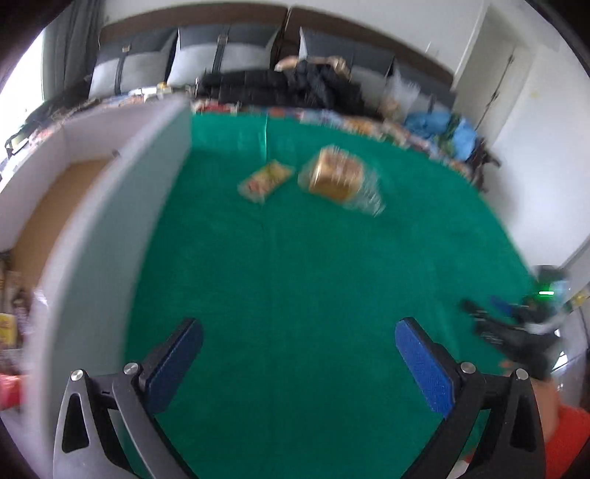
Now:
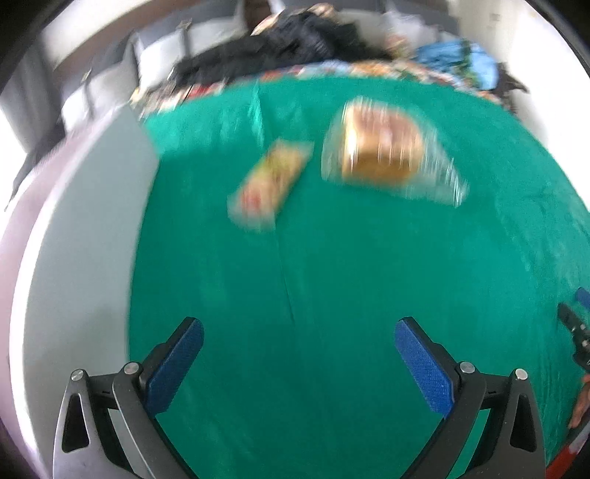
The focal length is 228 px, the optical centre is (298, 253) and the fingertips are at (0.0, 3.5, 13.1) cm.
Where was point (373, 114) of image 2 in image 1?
[337, 156]
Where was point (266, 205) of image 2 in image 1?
[262, 191]
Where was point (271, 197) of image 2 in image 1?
[266, 188]
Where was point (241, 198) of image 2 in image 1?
[247, 184]
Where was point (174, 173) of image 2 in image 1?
[201, 160]
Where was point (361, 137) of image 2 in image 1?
[324, 168]
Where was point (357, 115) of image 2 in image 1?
[327, 155]
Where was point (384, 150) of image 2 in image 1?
[335, 177]
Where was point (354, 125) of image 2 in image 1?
[323, 161]
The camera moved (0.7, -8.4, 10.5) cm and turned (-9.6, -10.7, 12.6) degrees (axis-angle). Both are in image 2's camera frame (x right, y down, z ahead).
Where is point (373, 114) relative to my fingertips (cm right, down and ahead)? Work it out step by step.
Same point in image 1: (337, 156)
Lens distortion: too large to triangulate
Depth by eye ≈ 16.8 cm
Right of the camera ≈ 6.7 cm
Down from the camera ≈ -12.4 cm
From the fingertips = (right, down, depth) - fingertips = (6.7, -12.4, 16.8) - (0.0, 3.5, 13.1) = (6.7, -15.9, 3.7) cm
Would the fingertips close on that exact spot? no
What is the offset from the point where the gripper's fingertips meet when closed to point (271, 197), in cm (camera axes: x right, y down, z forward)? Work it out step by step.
Same point in image 1: (266, 188)
Lens distortion: small
With the camera's turn undone = (266, 188) rotated by (9.6, 10.7, -12.6) degrees = (290, 150)
Shift in y = 150 - 197 = -47 px
Pixels from centre = 150 - 253 = -103 px
Depth = (focal length · move down - pixels from centre · move ahead) / shift = (228 · (-8.4) - (-103) · 10.5) / (-47) = (-1915.2 - (-1081.5)) / (-47) = -833.7 / (-47) = 17.7 cm
Right of the camera = (x - centre x) · depth / focal length = (271 - 298) · 17.7 / 228 = -2.1 cm
Down from the camera = (y - centre y) · depth / focal length = (197 - 253) · 17.7 / 228 = -4.3 cm
From the fingertips = (right, down, depth) - fingertips = (-2.1, -4.3, 17.7) - (0.0, 3.5, 13.1) = (-2.1, -7.8, 4.6) cm
Would the fingertips close on that exact spot? no
